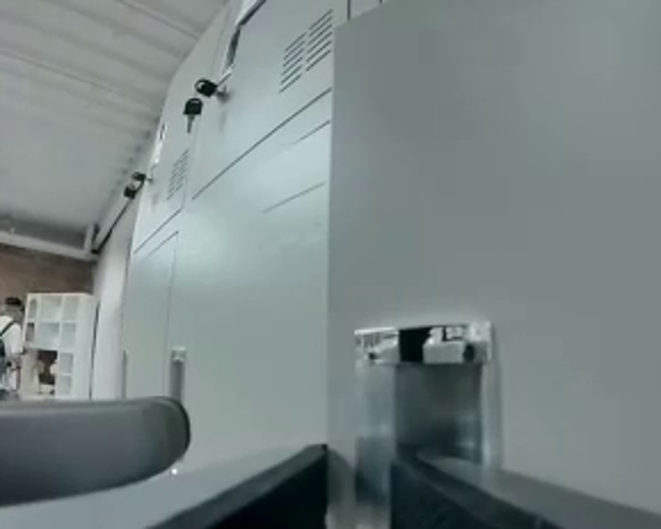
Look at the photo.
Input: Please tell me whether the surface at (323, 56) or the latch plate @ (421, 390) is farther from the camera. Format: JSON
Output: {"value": "surface at (323, 56)"}
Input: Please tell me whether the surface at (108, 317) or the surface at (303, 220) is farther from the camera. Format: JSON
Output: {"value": "surface at (108, 317)"}
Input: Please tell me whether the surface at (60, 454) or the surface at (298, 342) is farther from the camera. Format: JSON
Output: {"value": "surface at (298, 342)"}
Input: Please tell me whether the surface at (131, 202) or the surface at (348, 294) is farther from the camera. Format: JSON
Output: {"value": "surface at (131, 202)"}
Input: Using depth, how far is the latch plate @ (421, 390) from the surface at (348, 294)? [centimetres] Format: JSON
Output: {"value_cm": 4.1}
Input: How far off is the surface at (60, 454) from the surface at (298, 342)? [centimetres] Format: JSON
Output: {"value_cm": 13.7}
